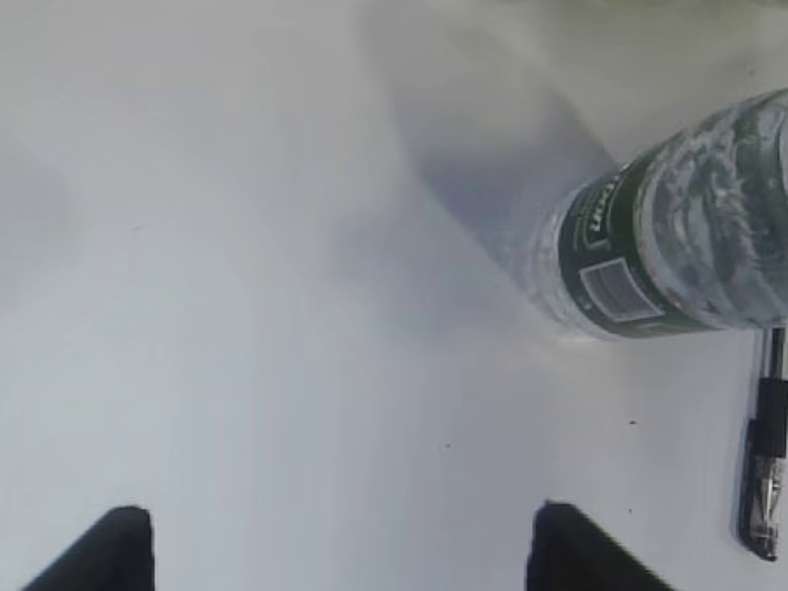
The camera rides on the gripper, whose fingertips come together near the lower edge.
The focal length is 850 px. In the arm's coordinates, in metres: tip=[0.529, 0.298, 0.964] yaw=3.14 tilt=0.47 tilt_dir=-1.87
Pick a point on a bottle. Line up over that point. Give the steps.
Bottle: pixel (745, 223)
Where the gripper would land: (257, 475)
Offset right in the image ~ 0.108 m
Offset up in the image ~ 0.068 m
Image right, in the arm's axes = (cos(yaw), sin(yaw)) = (cos(3.14), sin(3.14)) = (-1.000, 0.002)
Image up, in the arm's axes = (-sin(yaw), cos(yaw)) = (-0.002, -1.000)
Move = offset right * image right + offset up * image up = 0.108 * (-1.000, 0.002) + 0.068 * (-0.002, -1.000) = (-0.108, -0.068) m
Goal = tip + move = (0.529, 0.298) + (-0.108, -0.068) = (0.421, 0.230) m
Length of the move = sqrt((-0.108)**2 + (-0.068)**2) = 0.128 m
Lined up already (within 0.02 m)? 0.128 >= 0.02, so no
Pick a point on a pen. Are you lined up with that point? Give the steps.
Pen: pixel (767, 431)
Where the gripper would land: (257, 475)
Offset right in the image ~ 0.193 m
Offset up in the image ~ 0.016 m
Image right, in the arm's axes = (cos(yaw), sin(yaw)) = (cos(3.14), sin(3.14)) = (-1.000, 0.002)
Image up, in the arm's axes = (-sin(yaw), cos(yaw)) = (-0.002, -1.000)
Move = offset right * image right + offset up * image up = 0.193 * (-1.000, 0.002) + 0.016 * (-0.002, -1.000) = (-0.193, -0.016) m
Goal = tip + move = (0.529, 0.298) + (-0.193, -0.016) = (0.336, 0.282) m
Length of the move = sqrt((-0.193)**2 + (-0.016)**2) = 0.194 m
Lined up (within 0.02 m)? 0.194 >= 0.02, so no
